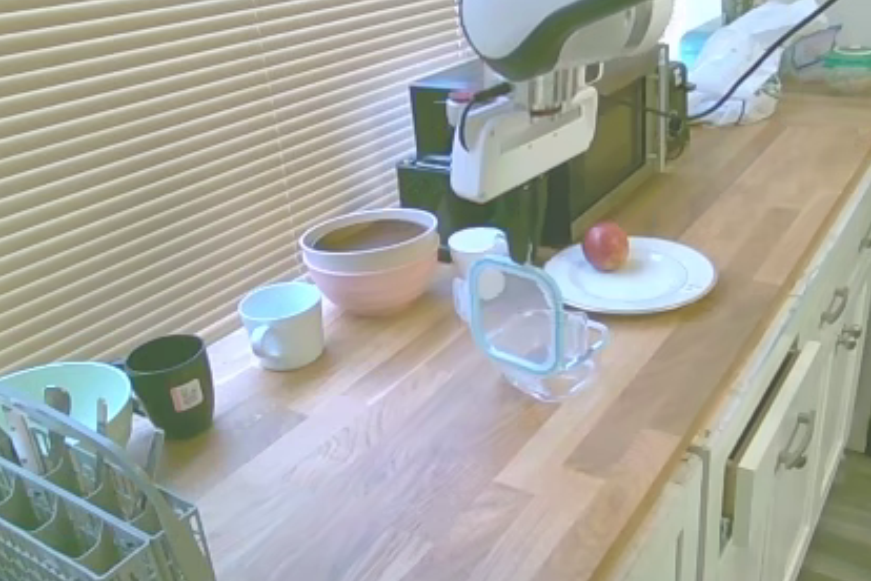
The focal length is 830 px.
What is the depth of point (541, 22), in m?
0.57
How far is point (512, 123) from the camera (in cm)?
73.9
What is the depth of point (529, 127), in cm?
77.0
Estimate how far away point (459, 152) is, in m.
0.73
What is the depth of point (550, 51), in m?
0.59
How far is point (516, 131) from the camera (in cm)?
75.0
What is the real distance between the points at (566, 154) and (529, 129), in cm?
7.8
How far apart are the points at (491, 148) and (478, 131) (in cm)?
2.0
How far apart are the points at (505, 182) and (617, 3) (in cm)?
25.5
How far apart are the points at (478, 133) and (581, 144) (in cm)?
17.4
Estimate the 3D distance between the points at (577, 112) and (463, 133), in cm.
16.8
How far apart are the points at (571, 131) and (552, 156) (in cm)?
3.7
